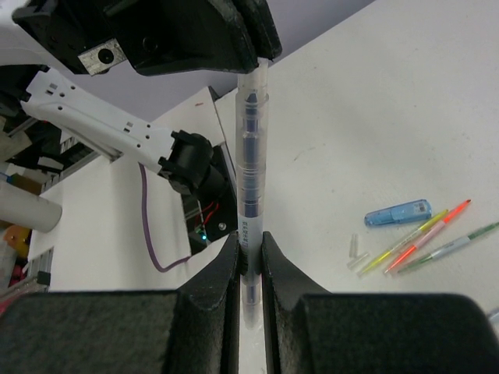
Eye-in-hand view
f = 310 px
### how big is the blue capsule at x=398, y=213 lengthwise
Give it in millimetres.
85 millimeters

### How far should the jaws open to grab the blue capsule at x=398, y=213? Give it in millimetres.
25 millimeters

